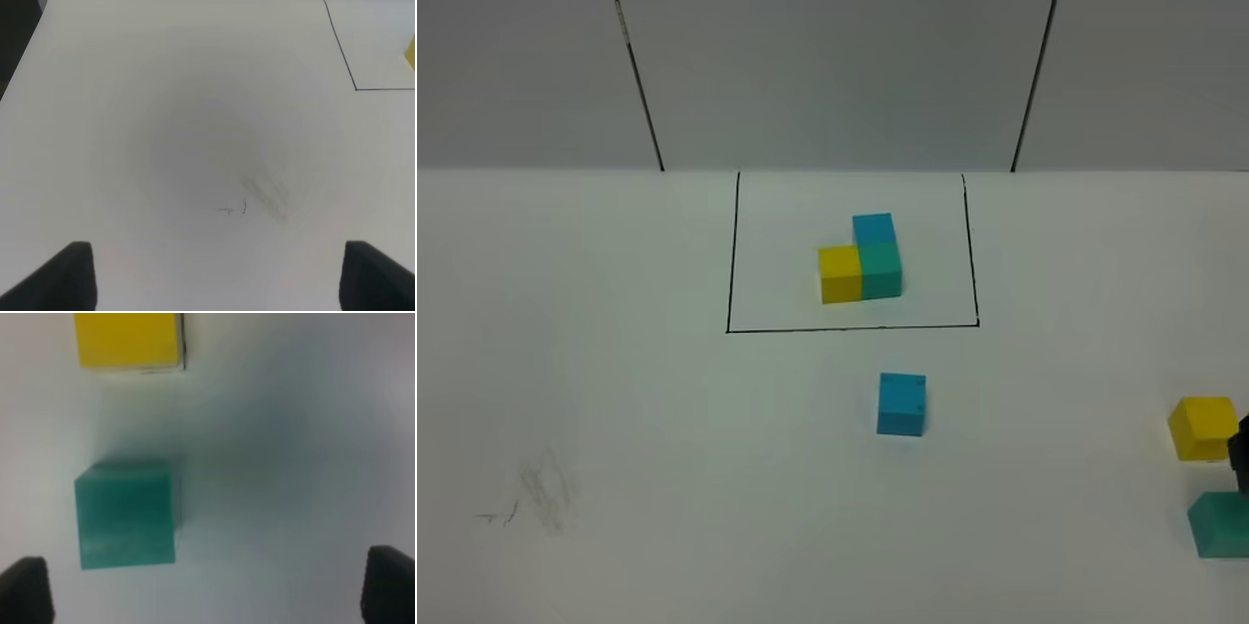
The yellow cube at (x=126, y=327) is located 10.8 cm from the end effector's fingertips.
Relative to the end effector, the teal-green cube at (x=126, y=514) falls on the left.
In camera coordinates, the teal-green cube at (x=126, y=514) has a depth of 18.6 cm.
